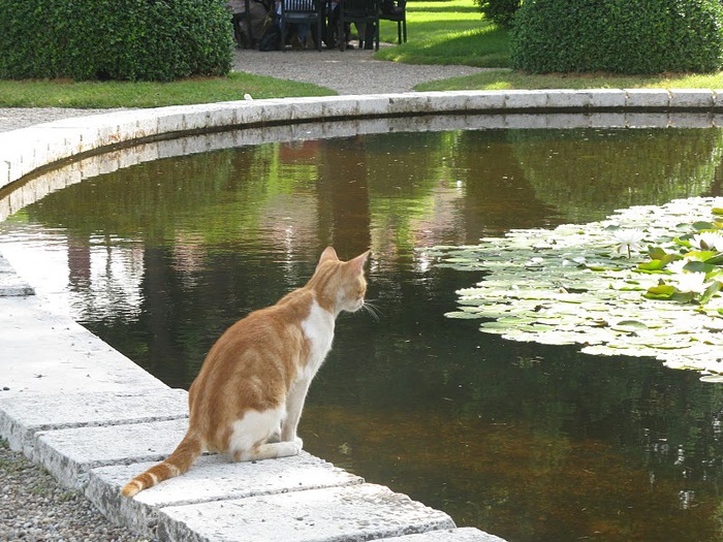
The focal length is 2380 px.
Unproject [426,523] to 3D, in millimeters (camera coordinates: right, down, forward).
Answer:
(162, 636, 5974)

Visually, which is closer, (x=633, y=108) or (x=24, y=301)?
(x=24, y=301)

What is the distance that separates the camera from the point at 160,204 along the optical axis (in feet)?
53.3

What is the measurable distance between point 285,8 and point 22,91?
35.4 feet

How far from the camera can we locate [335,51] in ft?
126

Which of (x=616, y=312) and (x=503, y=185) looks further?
(x=503, y=185)

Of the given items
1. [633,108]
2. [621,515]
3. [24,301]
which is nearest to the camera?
[621,515]

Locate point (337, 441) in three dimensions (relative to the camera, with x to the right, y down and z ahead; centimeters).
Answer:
(-8, 58, 812)

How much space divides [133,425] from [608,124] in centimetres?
1769

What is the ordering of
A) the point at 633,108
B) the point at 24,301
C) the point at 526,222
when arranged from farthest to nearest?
1. the point at 633,108
2. the point at 526,222
3. the point at 24,301

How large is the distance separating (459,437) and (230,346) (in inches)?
68.2

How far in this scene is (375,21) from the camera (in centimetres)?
3797

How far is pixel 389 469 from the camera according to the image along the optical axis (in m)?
7.70

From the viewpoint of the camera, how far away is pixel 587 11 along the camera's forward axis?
28382 mm

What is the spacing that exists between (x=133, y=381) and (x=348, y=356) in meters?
1.77

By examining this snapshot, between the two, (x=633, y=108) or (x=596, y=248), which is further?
(x=633, y=108)

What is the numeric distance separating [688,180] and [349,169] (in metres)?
2.72

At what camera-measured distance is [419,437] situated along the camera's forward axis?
8.22 meters

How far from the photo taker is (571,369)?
951cm

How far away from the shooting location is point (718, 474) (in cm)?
762

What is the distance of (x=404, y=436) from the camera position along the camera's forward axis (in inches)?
324

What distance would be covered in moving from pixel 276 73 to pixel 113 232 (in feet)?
57.8

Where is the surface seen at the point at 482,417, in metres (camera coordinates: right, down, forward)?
(0.44, 0.53, 8.56)
